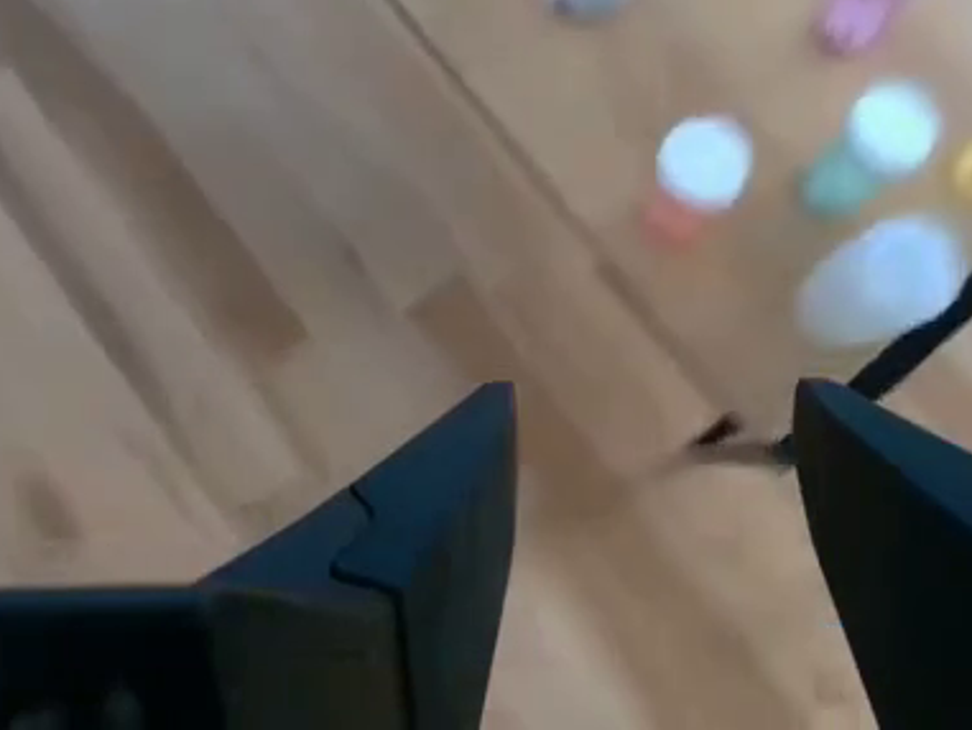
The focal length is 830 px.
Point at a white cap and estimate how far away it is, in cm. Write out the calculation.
Position in the image: (707, 151)
Edge pixels: (656, 163), (751, 163)
Span in the image = 751 - 656 = 95 px
Actual span: about 2.8 cm
Distance from the camera = focal length * actual span / span in the image = 830 * 2.8 / 95 = 24.5 cm
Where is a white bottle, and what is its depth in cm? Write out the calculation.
Position in the image: (889, 279)
Edge pixels: (854, 238), (903, 331)
Span in the image = sqrt((903 - 854)^2 + (331 - 238)^2) = 105 px
Actual span: about 3.2 cm
Distance from the camera = focal length * actual span / span in the image = 830 * 3.2 / 105 = 25.3 cm
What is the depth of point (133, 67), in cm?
45.9
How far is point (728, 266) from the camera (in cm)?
30.1
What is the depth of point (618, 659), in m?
0.409
